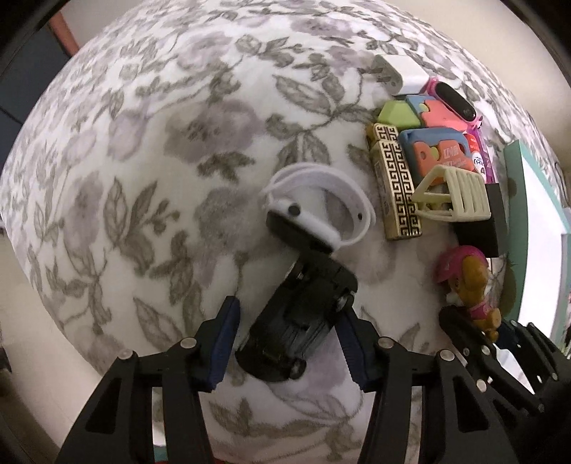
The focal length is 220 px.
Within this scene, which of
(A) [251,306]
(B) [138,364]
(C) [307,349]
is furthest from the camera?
(A) [251,306]

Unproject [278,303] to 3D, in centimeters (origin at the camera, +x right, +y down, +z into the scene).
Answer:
(-0.3, 2.5, 9.3)

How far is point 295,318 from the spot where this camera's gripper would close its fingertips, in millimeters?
42

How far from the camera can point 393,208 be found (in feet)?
0.362

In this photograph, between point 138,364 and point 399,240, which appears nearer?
point 138,364

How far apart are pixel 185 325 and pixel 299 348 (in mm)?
65

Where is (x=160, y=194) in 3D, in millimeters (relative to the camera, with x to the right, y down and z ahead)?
(-75, -31, 115)

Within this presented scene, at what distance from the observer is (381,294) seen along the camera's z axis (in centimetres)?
11.4

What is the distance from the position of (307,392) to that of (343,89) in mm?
204

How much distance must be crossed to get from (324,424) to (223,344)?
0.092 metres

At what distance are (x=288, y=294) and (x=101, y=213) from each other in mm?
139

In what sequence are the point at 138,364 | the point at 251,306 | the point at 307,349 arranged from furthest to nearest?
the point at 251,306
the point at 307,349
the point at 138,364

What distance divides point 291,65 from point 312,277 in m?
0.158

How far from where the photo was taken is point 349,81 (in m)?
0.129

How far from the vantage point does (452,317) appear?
0.333 feet

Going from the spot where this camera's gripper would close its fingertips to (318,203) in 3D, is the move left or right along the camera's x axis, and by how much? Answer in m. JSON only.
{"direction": "right", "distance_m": 0.019}

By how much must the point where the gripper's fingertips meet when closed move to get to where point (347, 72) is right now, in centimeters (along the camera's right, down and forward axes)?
(5.1, -17.4, 0.0)

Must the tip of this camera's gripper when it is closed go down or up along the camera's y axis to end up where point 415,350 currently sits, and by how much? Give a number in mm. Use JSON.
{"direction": "down", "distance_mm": 33}

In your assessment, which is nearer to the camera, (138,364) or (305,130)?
(138,364)

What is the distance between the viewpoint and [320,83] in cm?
12.8

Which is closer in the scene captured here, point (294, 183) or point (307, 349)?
point (307, 349)

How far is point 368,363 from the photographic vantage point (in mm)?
64

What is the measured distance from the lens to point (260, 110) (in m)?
0.123

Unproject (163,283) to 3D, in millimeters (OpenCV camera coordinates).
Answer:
(-69, 22, 110)

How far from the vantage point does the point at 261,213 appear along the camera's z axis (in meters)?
0.116

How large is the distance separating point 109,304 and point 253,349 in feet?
0.337

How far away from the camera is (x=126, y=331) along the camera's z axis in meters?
0.105
